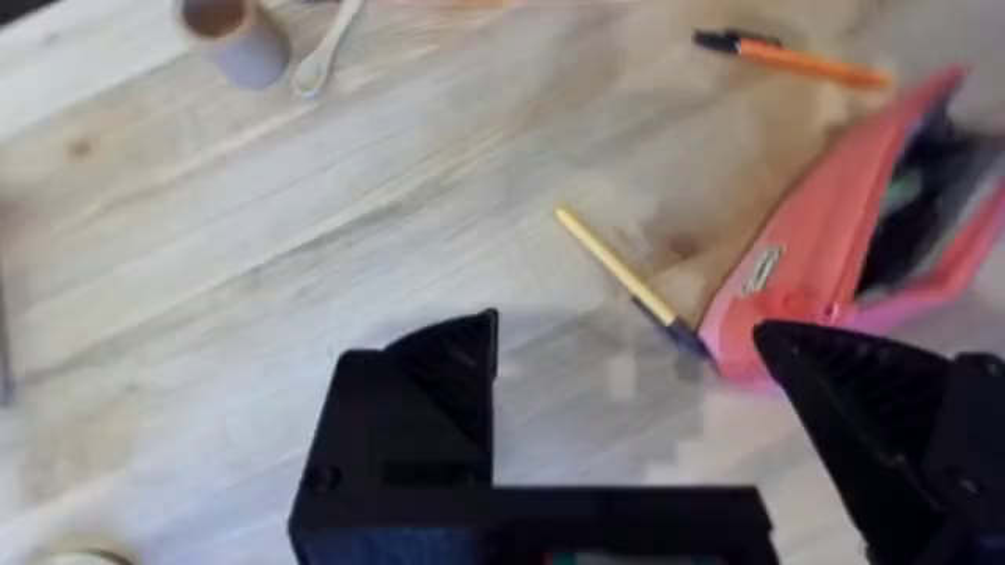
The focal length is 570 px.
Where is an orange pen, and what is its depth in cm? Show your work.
Position in the image: (759, 47)
Edge pixels: (699, 31), (889, 85)
Size in the image = sqrt((889 - 699)^2 + (85 - 31)^2) = 198 px
Physical size: about 14.1 cm
Distance = focal length * physical size / size in the image = 570 * 14.1 / 198 = 40.6 cm
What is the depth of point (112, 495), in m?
0.41
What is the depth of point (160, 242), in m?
0.44
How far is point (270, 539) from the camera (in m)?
0.40
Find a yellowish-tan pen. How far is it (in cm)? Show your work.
Position in the image: (679, 330)
Edge pixels: (557, 208), (704, 355)
Size in the image = sqrt((704 - 557)^2 + (355 - 208)^2) = 208 px
Physical size: about 14.6 cm
Distance = focal length * physical size / size in the image = 570 * 14.6 / 208 = 40.0 cm
